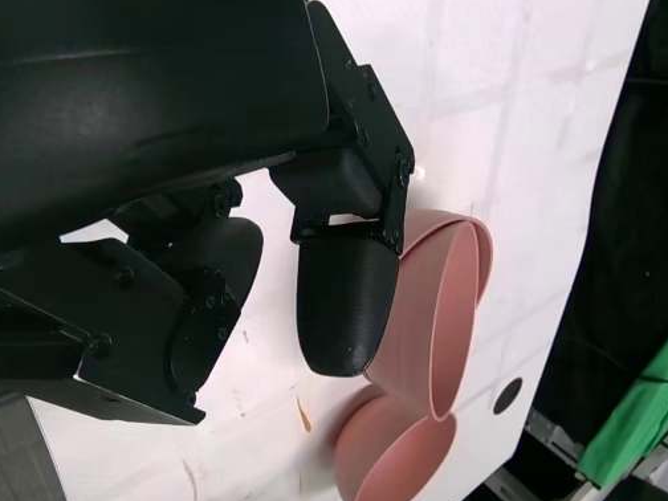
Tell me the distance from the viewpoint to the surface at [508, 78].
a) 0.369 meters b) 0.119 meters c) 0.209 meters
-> a)
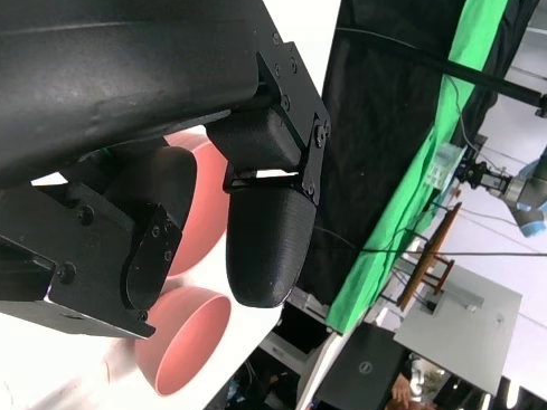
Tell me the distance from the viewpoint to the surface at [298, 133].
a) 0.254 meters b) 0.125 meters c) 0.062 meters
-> b)
